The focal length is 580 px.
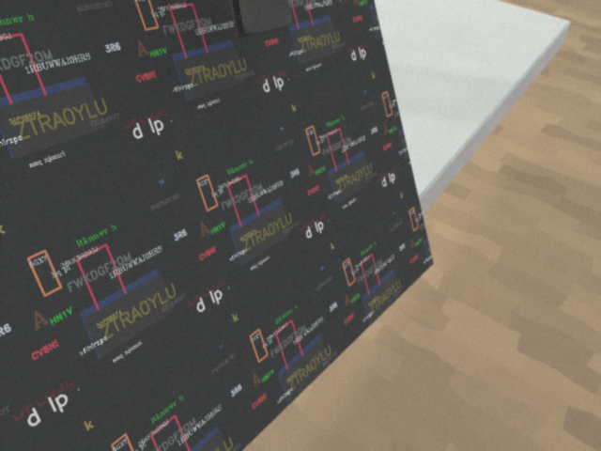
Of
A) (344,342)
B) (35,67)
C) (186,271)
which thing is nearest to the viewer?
(35,67)

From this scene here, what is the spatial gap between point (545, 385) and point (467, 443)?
188 millimetres

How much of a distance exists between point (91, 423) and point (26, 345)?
0.030m

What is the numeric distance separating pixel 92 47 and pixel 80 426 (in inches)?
4.11

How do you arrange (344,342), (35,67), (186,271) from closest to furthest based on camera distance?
1. (35,67)
2. (186,271)
3. (344,342)

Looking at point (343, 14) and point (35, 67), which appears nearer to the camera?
point (35, 67)

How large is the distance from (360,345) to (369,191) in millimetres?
836

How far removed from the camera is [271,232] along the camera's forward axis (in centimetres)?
21.3

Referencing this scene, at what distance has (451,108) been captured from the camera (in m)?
0.473

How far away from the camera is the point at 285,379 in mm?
218

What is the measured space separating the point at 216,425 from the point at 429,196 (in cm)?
27.0

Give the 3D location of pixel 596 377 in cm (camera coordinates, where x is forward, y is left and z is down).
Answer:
(101.9, -52.4, 26.8)

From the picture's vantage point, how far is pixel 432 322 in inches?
43.14

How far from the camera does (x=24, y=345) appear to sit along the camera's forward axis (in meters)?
0.146

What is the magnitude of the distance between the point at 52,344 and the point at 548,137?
1553mm

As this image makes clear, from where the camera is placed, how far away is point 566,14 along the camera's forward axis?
1.998 meters

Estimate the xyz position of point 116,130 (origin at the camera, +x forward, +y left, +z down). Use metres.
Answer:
(0.166, 0.053, -0.028)

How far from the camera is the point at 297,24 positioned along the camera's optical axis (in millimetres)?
225

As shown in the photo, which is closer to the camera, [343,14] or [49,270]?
[49,270]

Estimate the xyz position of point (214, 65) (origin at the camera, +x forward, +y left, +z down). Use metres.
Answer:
(0.194, 0.029, -0.054)

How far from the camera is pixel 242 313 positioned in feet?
0.663

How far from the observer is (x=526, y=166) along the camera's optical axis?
4.664 feet

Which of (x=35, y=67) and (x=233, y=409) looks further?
(x=233, y=409)
